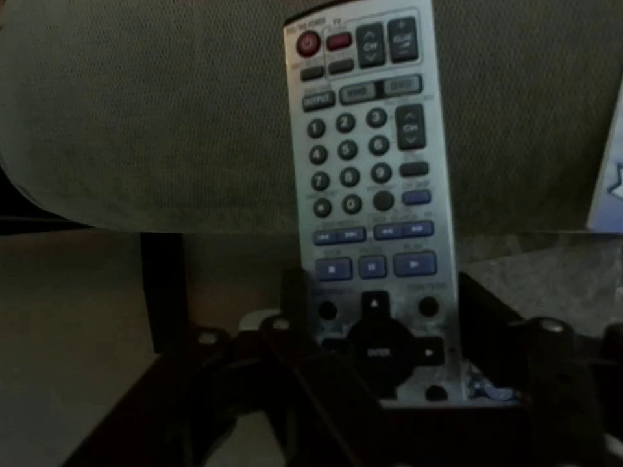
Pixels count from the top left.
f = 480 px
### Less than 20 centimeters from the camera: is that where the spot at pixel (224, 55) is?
no

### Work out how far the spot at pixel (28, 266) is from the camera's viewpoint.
112.6 centimeters from the camera.

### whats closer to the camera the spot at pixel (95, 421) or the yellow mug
No yellow mug in view, so I can't say.

